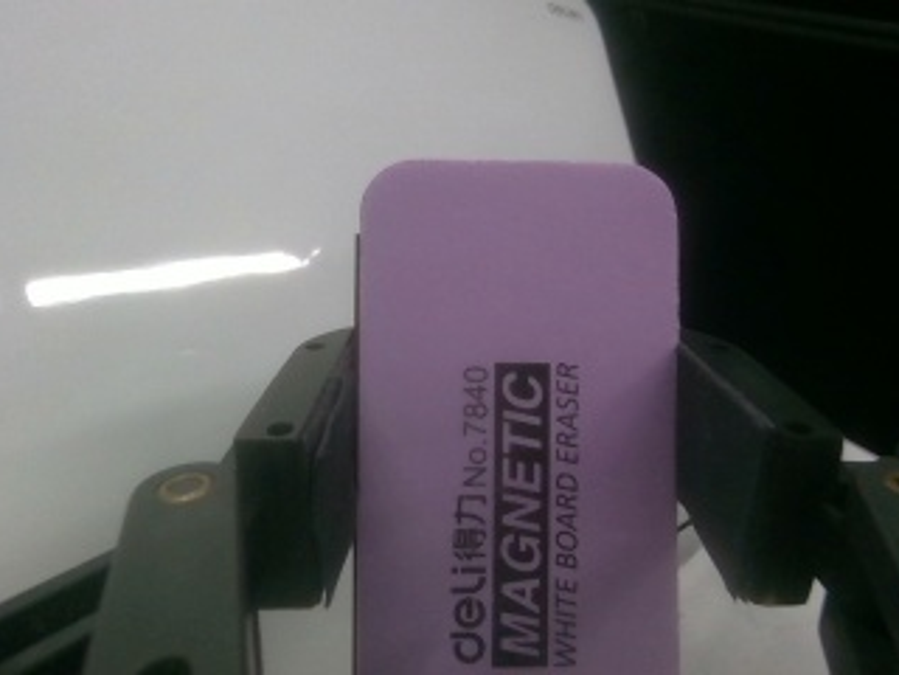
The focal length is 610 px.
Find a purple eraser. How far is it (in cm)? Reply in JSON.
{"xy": [521, 288], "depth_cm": 8.8}
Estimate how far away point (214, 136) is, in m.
0.188
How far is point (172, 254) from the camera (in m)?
0.173
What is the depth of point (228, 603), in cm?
5.1
